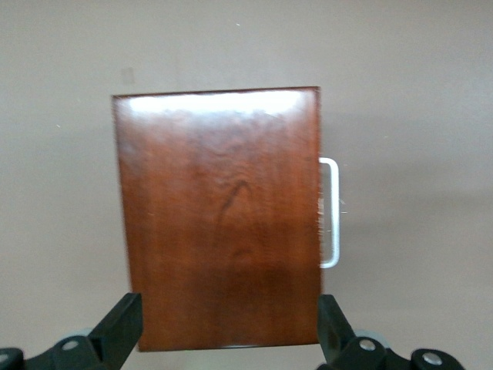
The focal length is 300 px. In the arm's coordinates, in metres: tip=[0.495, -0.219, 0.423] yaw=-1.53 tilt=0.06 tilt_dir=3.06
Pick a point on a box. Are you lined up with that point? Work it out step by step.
Box: pixel (219, 216)
Spot straight below the gripper: (242, 211)
Gap right in the image ≈ -0.029 m
Gap up in the image ≈ -0.007 m
Image right, in the arm's axes = (cos(yaw), sin(yaw)) = (cos(-1.53), sin(-1.53)) = (0.041, -0.999)
Image up, in the arm's axes = (-sin(yaw), cos(yaw)) = (0.999, 0.041)
Move = gap right × image right + gap up × image up = -0.029 × (0.041, -0.999) + (-0.007) × (0.999, 0.041) = (-0.008, 0.029) m
New position = tip + move = (0.495, -0.219) + (-0.008, 0.029) = (0.487, -0.190) m
Distance to move = √((-0.008)² + 0.029²) = 0.030 m
Lined up (within 0.02 m)? 0.030 ≥ 0.02, so no
